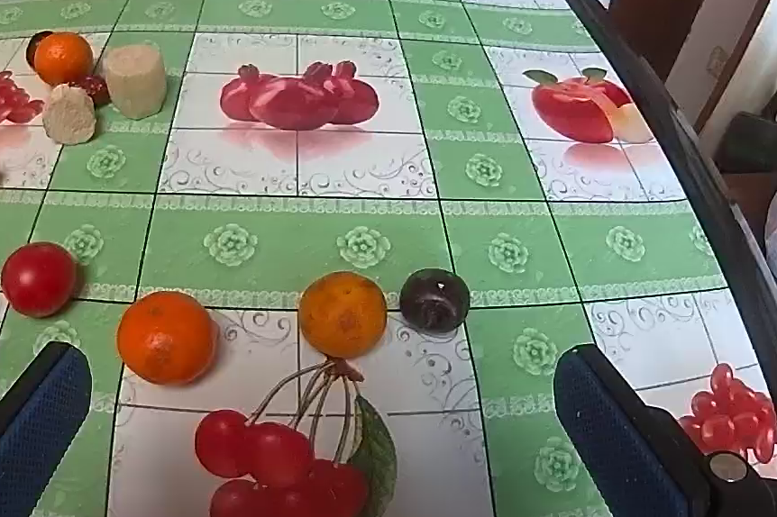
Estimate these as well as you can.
Is a rightward move in the image the correct choice for getting from the orange at pixel (x=166, y=331) to the dark round fruit at pixel (x=431, y=298)?
yes
If you rotated the image a full 360 degrees, which side of the orange at pixel (x=166, y=331) would the dark round fruit at pixel (x=431, y=298) be on, right or left?
right
